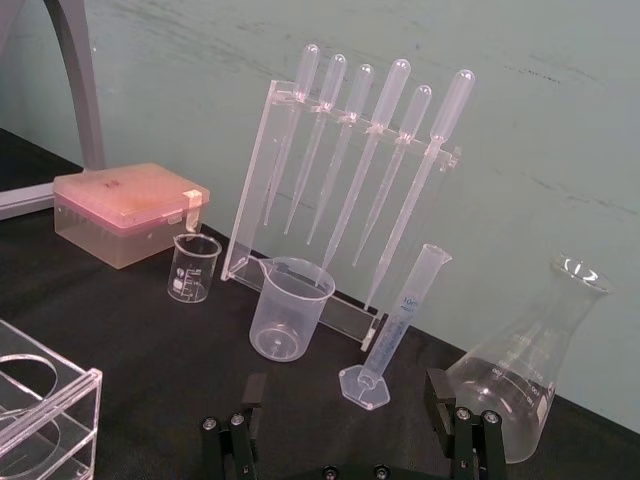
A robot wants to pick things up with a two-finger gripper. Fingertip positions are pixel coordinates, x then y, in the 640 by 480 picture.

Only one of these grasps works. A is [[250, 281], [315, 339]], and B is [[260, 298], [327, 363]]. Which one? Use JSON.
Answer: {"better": "A", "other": "finger_hits_object"}

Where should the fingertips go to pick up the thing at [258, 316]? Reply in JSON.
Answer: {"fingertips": [[237, 290], [335, 324]]}

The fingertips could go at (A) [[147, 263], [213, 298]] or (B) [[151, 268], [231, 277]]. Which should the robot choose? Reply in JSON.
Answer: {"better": "A", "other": "blocked"}

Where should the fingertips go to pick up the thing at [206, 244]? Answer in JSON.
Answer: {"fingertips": [[161, 255], [225, 290]]}

